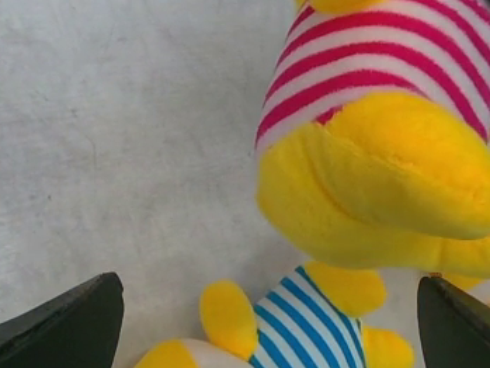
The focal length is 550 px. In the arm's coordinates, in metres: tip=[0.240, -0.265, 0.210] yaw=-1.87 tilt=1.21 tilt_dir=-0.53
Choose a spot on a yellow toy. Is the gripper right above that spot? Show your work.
Yellow toy: at (379, 167)
Where the gripper would land: (104, 325)
Gap right in the image: about 0.010 m
Gap up in the image: about 0.025 m
Image right, in the arm's axes = (cos(yaw), sin(yaw)) = (cos(-1.87), sin(-1.87)) = (-0.295, -0.956)
Image up, in the arm's axes = (-sin(yaw), cos(yaw)) = (0.956, -0.295)
Move = gap right * image right + gap up * image up = 0.010 * (-0.295, -0.956) + 0.025 * (0.956, -0.295) = (0.021, -0.017) m
Target = tip + move = (0.240, -0.265) + (0.021, -0.017) = (0.261, -0.282) m
Length of the move = sqrt(0.021^2 + (-0.017)^2) = 0.027 m
Lined up (within 0.02 m)? 0.027 >= 0.02, so no
